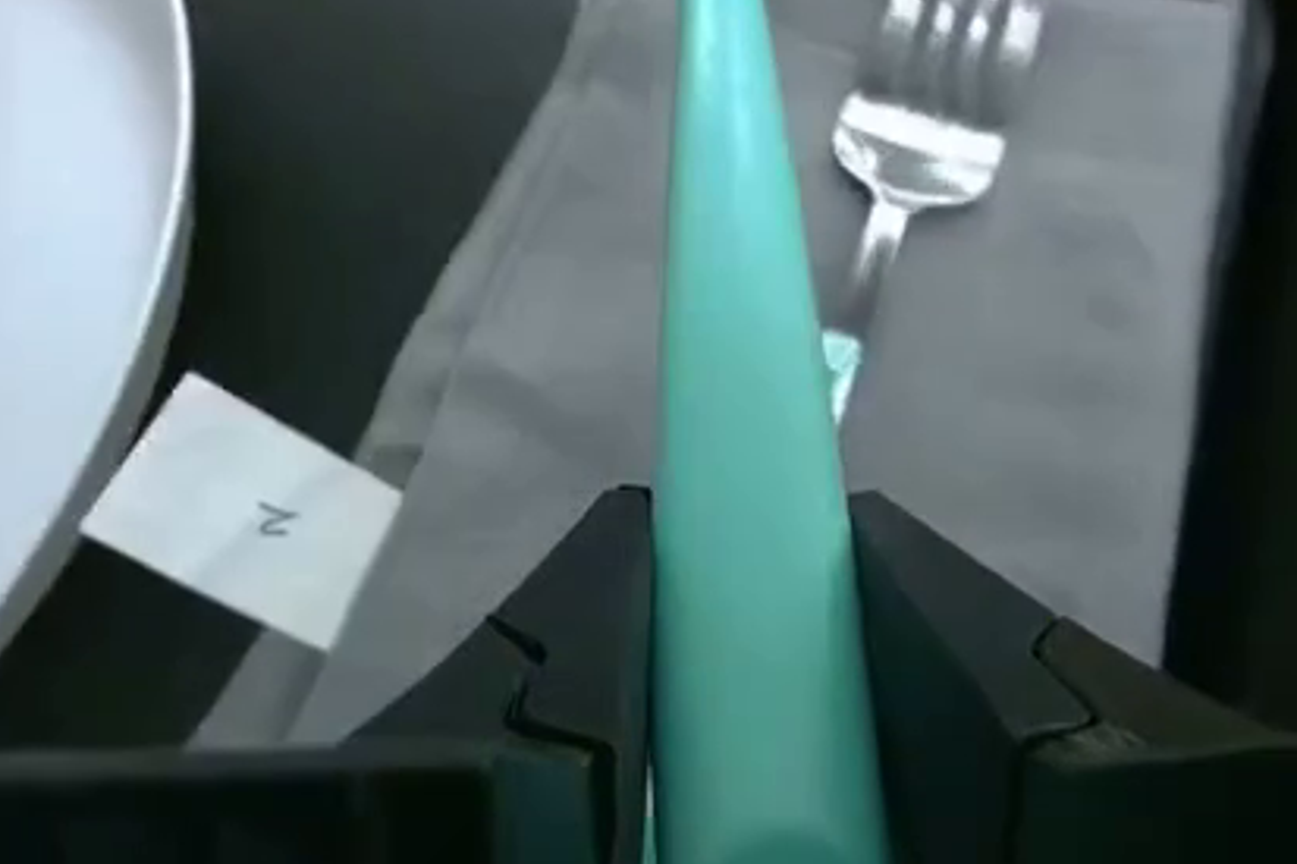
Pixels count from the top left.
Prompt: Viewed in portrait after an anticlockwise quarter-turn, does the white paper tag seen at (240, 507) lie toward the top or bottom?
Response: Bottom.

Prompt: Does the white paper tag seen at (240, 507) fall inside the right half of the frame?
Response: No.

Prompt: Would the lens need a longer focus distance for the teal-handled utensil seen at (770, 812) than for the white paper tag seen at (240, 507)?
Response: No.

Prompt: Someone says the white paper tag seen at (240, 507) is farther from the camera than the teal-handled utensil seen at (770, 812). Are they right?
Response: Yes.

